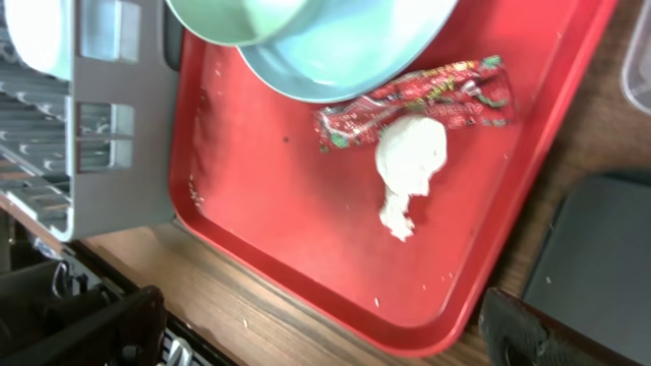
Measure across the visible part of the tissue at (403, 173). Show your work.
Physical span ≈ 3.7 cm
Opposite edges: (375, 160), (428, 184)
Span in the image = sqrt((428 - 375)^2 + (184 - 160)^2) = 58 px
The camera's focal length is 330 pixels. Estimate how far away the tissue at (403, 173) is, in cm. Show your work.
Distance = focal length * physical span / span in the image = 330 * 3.7 / 58 = 21.1 cm
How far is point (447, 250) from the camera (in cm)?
22.4
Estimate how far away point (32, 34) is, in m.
0.283
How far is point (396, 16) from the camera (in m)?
0.216
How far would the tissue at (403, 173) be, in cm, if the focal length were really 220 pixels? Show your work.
Distance = focal length * physical span / span in the image = 220 * 3.7 / 58 = 14.0 cm
